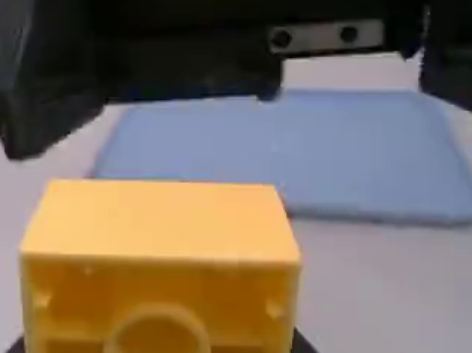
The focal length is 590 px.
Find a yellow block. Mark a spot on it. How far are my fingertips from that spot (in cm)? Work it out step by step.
Where the fingertips would meet: at (158, 352), depth ≈ 9.5 cm
Yellow block: at (161, 284), depth ≈ 7.3 cm
Forward = object depth - fingertip depth = 7.3 - 9.5 = -2.2 cm
Right of the fingertips ≈ 0.0 cm
Down from the fingertips ≈ -1.6 cm
Straight-line distance = √(forward² + right² + down²) = √((-2.2)² + 0.0² + (-1.6)²) = 2.7 cm
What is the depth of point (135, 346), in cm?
7.7
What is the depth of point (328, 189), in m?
0.573
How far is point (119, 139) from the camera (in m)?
0.699
